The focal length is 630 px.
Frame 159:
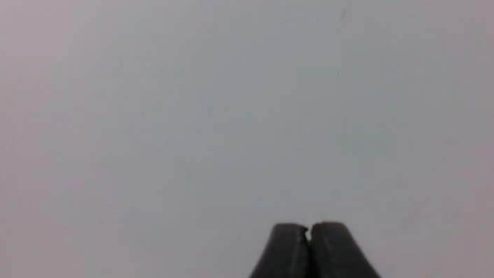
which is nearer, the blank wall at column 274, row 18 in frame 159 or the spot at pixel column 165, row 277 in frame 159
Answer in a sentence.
Looking at the blank wall at column 274, row 18 in frame 159 and the spot at pixel column 165, row 277 in frame 159, what sits nearer the lens is the blank wall at column 274, row 18 in frame 159.

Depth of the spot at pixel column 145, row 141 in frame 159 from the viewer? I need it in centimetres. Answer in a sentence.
Along the camera's viewing axis, the spot at pixel column 145, row 141 in frame 159 is 66.8 centimeters out.

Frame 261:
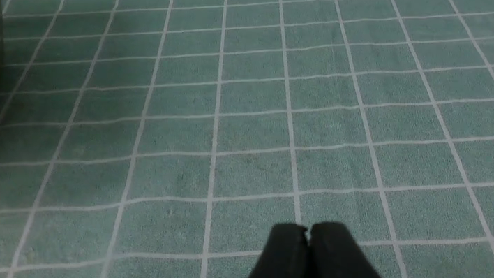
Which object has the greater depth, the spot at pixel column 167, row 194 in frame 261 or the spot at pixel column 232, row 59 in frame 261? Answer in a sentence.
Of the spot at pixel column 167, row 194 in frame 261 and the spot at pixel column 232, row 59 in frame 261, the one with the larger depth is the spot at pixel column 232, row 59 in frame 261.

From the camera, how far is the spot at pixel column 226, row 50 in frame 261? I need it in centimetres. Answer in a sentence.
The depth of the spot at pixel column 226, row 50 in frame 261 is 47.6 centimeters.

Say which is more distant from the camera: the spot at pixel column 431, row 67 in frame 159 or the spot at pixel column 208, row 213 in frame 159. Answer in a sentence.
From the camera's viewpoint, the farther of the spot at pixel column 431, row 67 in frame 159 and the spot at pixel column 208, row 213 in frame 159 is the spot at pixel column 208, row 213 in frame 159.

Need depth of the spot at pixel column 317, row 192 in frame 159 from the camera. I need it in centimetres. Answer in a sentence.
From the lens, the spot at pixel column 317, row 192 in frame 159 is about 63.1 centimeters away.

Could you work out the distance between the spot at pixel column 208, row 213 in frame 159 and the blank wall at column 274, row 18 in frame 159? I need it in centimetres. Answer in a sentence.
The real-world distance between the spot at pixel column 208, row 213 in frame 159 and the blank wall at column 274, row 18 in frame 159 is approximately 23.1 centimeters.

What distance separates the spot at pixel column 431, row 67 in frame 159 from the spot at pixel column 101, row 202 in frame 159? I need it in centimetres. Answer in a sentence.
As the crow flies, the spot at pixel column 431, row 67 in frame 159 to the spot at pixel column 101, row 202 in frame 159 is 39.2 centimeters.

